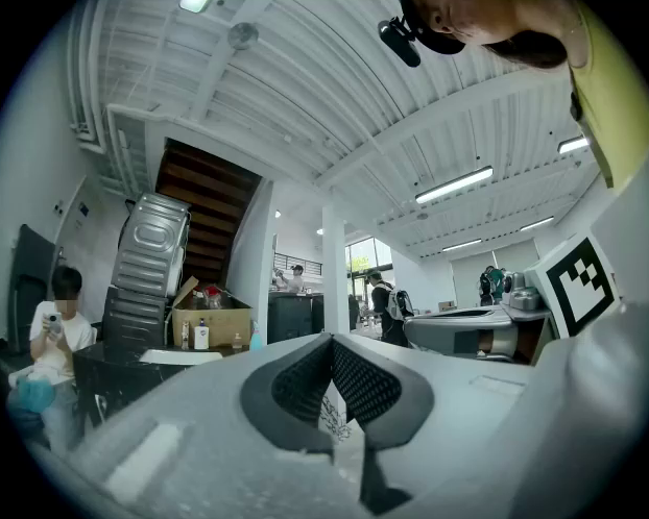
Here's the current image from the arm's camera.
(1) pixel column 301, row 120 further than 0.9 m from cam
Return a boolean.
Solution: True
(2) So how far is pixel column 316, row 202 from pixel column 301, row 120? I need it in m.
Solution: ~1.15 m.
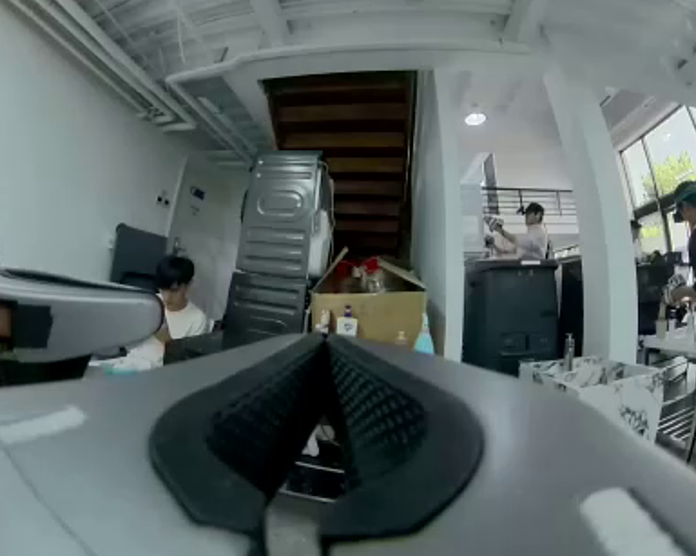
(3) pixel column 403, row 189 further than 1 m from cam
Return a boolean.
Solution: True
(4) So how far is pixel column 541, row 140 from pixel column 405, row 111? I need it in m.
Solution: ~6.57 m.
